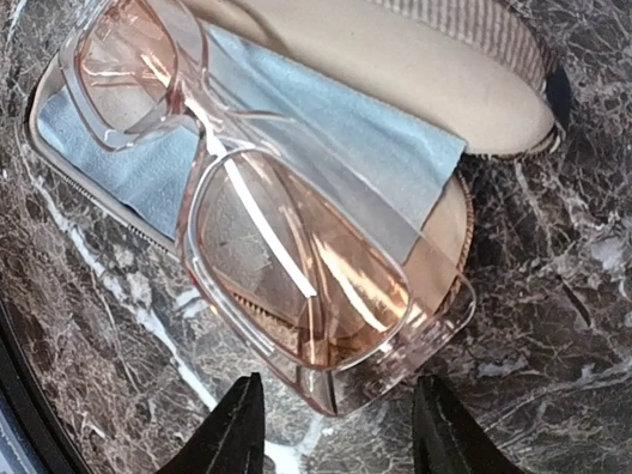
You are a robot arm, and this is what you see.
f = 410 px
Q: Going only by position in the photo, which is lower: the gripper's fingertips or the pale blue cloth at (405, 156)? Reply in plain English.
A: The gripper's fingertips are lower in the photo.
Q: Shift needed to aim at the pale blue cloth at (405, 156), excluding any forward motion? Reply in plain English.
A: 1.6 cm to the right and 5.1 cm up in the tool frame.
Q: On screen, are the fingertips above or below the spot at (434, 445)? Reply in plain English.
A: In the image, the fingertips are above the spot at (434, 445).
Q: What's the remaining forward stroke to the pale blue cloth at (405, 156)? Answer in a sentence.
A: I'd say 3.3 cm.
